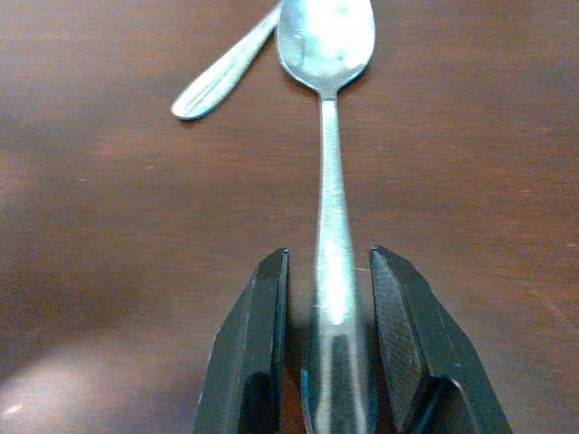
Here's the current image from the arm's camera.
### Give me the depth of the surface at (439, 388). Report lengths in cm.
Approximately 6.2 cm.

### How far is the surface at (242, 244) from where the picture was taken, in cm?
Its depth is about 11.6 cm.

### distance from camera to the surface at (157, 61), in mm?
161 mm.

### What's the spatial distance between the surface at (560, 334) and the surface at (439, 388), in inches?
2.2 in

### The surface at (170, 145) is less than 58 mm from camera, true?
no

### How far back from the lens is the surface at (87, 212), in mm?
About 127 mm.

